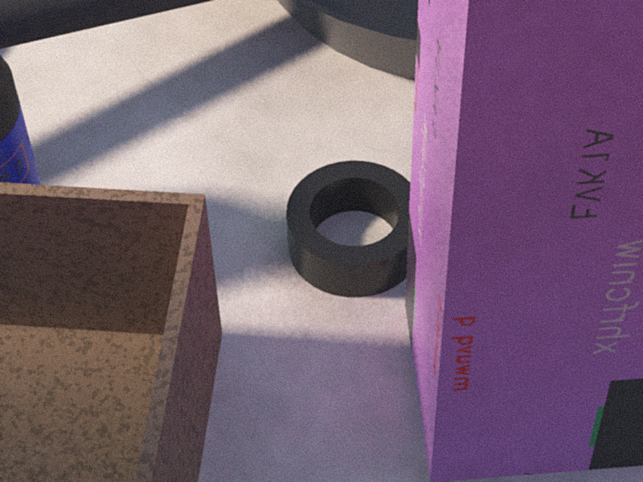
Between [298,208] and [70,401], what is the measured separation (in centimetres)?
10.5

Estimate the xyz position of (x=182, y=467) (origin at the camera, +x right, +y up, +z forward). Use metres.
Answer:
(-0.042, -0.069, 0.439)

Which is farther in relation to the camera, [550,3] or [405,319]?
[405,319]

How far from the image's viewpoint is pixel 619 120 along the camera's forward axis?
341 millimetres

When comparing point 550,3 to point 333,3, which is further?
point 333,3

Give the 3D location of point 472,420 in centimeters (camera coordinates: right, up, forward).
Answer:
(4.6, -5.5, 44.1)

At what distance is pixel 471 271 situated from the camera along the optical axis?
383 millimetres

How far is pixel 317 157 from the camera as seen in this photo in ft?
1.838

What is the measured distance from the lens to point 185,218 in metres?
0.454

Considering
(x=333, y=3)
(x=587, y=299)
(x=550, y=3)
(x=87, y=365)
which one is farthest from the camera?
(x=333, y=3)

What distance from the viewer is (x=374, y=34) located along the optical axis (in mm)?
543

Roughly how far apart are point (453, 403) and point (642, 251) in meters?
0.082

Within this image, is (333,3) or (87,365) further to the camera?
(333,3)

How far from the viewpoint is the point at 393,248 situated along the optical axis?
0.507 meters

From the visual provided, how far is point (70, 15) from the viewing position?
540mm

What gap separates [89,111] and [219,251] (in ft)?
0.298

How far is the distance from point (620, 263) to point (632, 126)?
5.4 cm

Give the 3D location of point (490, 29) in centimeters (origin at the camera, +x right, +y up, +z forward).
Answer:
(3.7, 4.6, 31.5)

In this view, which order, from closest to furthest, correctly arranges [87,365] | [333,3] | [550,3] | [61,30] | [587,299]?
[550,3] < [587,299] < [87,365] < [61,30] < [333,3]

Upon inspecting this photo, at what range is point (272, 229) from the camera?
538 millimetres

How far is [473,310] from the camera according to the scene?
397 millimetres

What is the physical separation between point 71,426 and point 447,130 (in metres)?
0.190

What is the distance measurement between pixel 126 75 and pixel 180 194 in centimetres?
15.4
